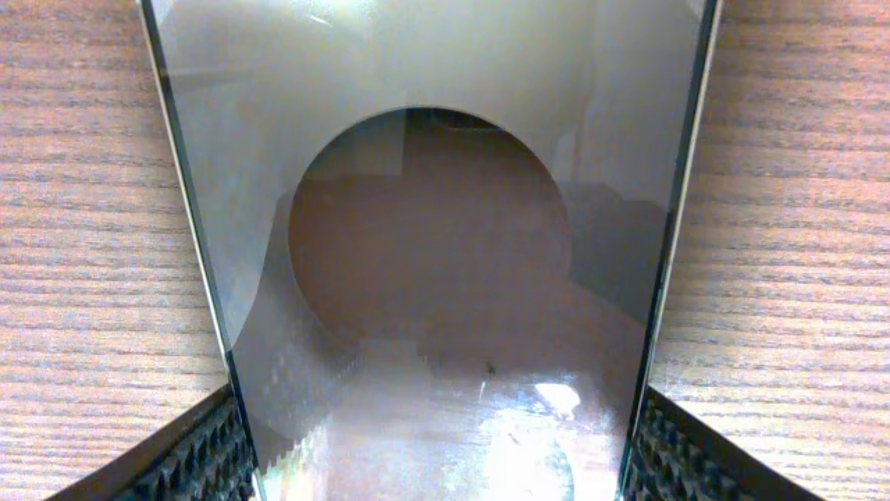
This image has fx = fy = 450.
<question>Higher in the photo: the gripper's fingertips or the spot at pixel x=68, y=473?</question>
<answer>the gripper's fingertips</answer>
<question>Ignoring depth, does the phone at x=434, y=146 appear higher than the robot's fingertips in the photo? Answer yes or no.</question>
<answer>yes</answer>
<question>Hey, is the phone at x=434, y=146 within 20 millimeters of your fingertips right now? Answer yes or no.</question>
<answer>no</answer>
